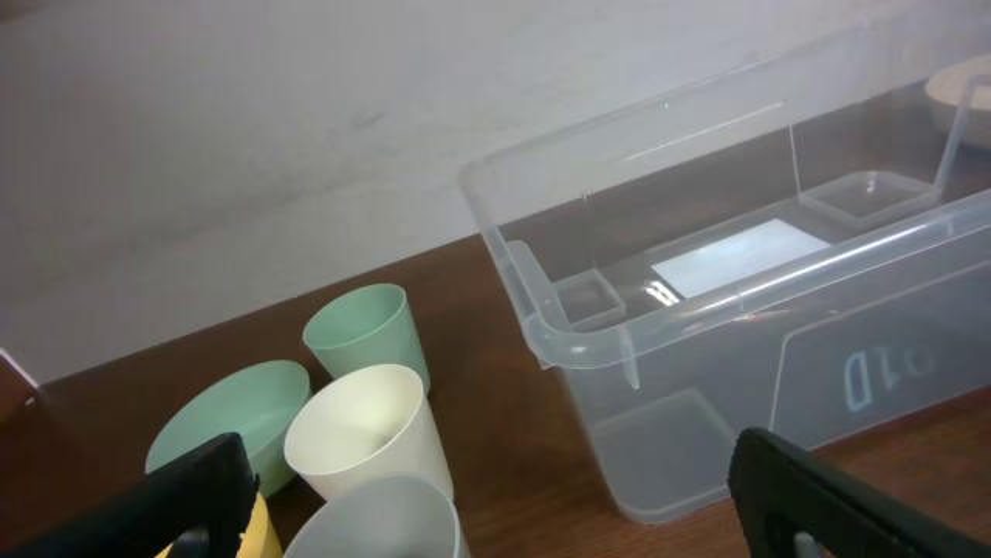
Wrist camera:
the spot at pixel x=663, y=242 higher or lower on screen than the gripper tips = higher
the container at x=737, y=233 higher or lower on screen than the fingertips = higher
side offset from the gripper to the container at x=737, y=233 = right by 9 in
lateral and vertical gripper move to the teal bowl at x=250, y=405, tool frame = left by 8 in; down by 8 in
